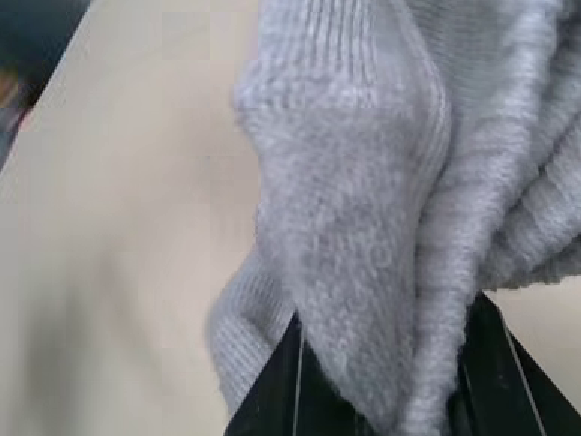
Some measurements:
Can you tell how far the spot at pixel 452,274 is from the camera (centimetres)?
6.4 cm
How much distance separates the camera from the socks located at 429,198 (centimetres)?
7.3 cm
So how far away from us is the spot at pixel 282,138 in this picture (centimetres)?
6.5 cm
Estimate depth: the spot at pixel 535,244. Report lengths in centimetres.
7.3 cm
